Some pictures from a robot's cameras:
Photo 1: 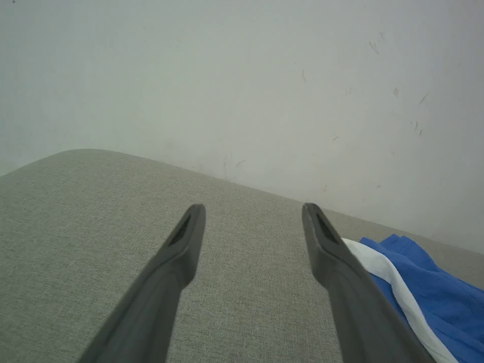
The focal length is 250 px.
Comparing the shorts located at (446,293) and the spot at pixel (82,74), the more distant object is the spot at pixel (82,74).
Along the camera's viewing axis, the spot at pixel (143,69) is 56 centimetres out.
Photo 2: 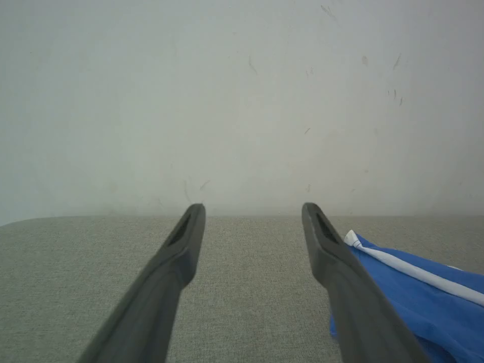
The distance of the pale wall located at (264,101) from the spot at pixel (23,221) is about 44 centimetres.
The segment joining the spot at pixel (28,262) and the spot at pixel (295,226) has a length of 35 centimetres.
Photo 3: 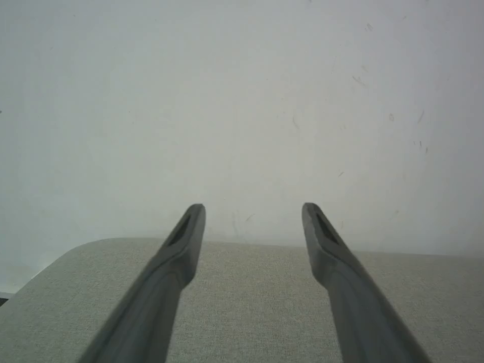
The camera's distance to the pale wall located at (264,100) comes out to 50 centimetres.
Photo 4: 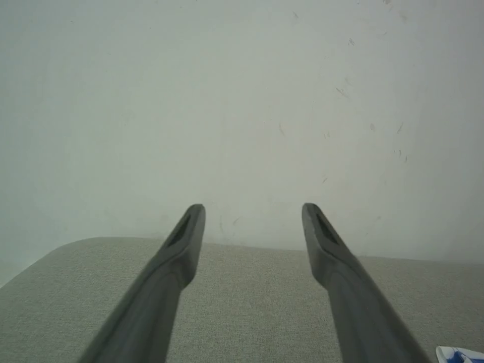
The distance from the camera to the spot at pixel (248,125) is 54 centimetres.
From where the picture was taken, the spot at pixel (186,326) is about 30 centimetres away.
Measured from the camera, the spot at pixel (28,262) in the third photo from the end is 31 centimetres away.
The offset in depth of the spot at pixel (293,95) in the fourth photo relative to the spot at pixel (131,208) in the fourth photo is -12 centimetres.
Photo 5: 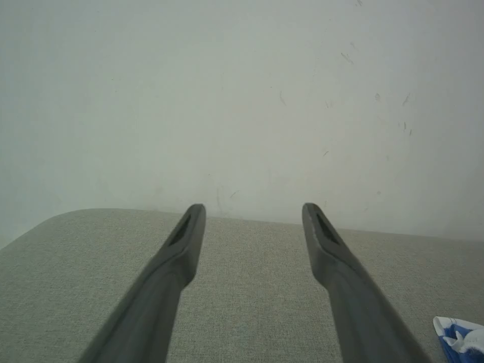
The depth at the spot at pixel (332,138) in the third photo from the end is 52 centimetres.
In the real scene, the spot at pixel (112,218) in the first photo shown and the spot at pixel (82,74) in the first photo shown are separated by 45 centimetres, point to point.
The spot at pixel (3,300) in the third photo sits 77 centimetres from the camera.
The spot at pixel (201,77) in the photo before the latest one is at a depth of 52 centimetres.
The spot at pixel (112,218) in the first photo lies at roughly 32 centimetres from the camera.
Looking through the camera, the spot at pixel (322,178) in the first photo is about 61 centimetres away.
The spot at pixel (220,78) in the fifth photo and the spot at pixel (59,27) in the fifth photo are 33 centimetres apart.
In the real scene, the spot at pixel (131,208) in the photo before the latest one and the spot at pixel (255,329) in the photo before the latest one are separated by 46 centimetres, point to point.
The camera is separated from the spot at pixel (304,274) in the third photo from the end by 38 centimetres.
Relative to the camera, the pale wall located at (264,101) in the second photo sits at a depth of 44 centimetres.
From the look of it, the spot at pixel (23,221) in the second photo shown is 41 centimetres from the camera.
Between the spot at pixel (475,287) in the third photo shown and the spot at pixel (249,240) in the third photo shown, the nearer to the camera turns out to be the spot at pixel (475,287) in the third photo shown.
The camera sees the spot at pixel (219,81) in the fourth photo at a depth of 52 centimetres.
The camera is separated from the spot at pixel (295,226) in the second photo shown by 39 centimetres.
